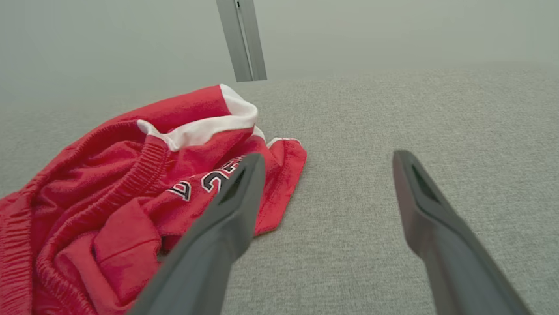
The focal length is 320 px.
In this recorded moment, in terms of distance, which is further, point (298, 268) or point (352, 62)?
point (352, 62)

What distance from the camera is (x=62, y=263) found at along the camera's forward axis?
20.0 centimetres

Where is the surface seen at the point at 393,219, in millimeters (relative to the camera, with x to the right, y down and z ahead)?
(80, 44, 221)

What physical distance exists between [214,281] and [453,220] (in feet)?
0.184

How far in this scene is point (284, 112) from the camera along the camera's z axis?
35.9 centimetres

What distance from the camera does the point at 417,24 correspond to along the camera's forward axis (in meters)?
0.659

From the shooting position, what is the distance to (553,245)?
18.7cm

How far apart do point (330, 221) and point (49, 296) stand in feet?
0.567

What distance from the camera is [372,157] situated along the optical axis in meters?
0.274

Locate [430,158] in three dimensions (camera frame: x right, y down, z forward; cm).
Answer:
(13.0, 0.1, 26.5)

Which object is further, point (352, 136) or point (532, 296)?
point (352, 136)

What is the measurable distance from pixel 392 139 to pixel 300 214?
12.2 cm

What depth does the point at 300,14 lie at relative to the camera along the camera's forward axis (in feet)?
2.224

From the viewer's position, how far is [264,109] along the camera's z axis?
0.374 meters

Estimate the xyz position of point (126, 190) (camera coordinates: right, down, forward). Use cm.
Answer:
(-9.8, 2.1, 22.2)

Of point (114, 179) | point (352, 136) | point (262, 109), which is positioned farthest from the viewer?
point (262, 109)

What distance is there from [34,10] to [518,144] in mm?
944

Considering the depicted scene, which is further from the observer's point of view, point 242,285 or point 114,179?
point 114,179

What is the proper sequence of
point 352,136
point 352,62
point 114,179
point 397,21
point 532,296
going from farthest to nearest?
point 352,62
point 397,21
point 352,136
point 114,179
point 532,296

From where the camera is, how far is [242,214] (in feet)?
0.276

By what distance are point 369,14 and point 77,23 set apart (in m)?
0.651

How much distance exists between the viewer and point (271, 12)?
0.684 m

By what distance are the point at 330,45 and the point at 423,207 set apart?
2.270 feet
